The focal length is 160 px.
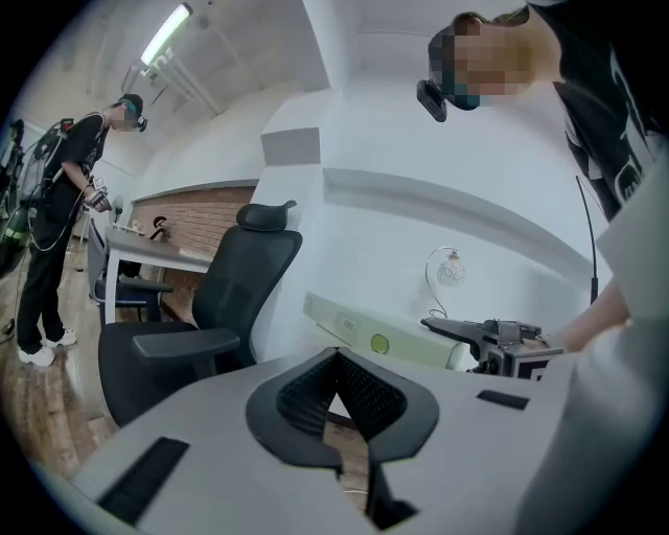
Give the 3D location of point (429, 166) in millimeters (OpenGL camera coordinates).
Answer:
(515, 556, -701)

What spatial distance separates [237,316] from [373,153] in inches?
42.28

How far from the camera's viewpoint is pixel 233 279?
2.015 ft

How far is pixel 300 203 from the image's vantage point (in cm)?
79.3

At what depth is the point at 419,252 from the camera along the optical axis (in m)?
0.800

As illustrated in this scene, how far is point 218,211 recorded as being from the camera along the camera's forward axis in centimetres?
120.2

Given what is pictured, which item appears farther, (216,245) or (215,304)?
(216,245)

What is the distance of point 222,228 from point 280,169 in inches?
29.12

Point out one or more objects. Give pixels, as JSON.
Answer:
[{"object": "folder", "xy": [355, 331]}]

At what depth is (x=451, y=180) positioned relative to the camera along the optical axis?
26.24 inches

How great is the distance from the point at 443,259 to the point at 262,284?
0.896 meters

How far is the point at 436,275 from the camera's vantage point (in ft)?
2.509

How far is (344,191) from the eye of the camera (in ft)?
3.096

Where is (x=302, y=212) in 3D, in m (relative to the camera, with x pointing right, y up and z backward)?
(-0.167, 0.286, -0.780)

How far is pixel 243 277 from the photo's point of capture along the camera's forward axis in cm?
60.4

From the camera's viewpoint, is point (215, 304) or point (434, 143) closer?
point (215, 304)

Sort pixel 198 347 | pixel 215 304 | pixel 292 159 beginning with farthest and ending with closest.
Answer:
1. pixel 292 159
2. pixel 215 304
3. pixel 198 347

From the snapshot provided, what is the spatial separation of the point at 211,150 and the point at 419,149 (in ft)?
6.560
